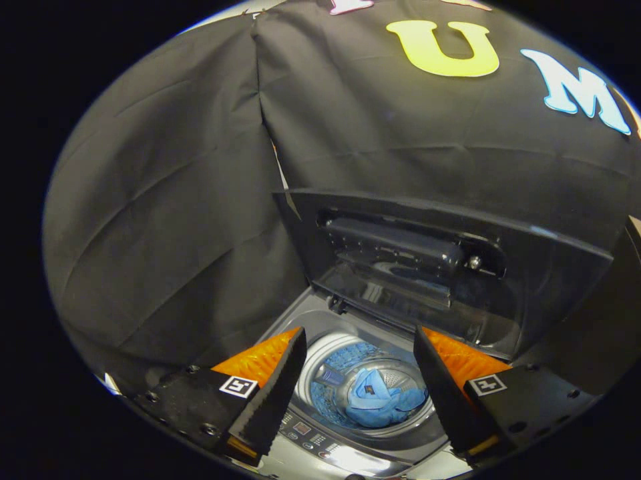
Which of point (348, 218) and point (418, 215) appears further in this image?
point (348, 218)

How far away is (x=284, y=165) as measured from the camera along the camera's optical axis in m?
0.705

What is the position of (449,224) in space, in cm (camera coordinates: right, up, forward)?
(9.7, 1.5, 14.5)

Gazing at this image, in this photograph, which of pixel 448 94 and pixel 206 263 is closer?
pixel 448 94

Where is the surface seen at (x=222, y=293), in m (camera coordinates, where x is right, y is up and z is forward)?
(-0.362, -0.211, 0.710)

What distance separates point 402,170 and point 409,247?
1.781 ft

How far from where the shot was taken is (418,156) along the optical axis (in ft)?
1.867

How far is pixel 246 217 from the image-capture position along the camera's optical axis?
0.694 metres

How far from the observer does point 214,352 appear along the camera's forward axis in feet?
2.376

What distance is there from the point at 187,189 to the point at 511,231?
725 mm

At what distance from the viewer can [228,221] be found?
66.6 centimetres

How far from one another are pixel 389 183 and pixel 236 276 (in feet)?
2.070

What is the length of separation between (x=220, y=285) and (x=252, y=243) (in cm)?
20.6

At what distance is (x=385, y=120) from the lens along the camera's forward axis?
1.800 ft

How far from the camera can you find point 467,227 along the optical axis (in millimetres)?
135

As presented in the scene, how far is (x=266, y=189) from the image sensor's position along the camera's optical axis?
702 mm

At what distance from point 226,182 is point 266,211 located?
182 mm

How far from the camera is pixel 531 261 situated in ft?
0.337

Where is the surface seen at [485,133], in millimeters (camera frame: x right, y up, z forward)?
(441, 365, 418)

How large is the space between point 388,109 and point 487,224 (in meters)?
0.601

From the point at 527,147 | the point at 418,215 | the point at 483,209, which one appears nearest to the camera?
the point at 418,215

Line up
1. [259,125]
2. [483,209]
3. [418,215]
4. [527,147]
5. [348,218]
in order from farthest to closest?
[259,125], [483,209], [527,147], [348,218], [418,215]

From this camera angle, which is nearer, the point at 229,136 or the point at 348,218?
the point at 348,218
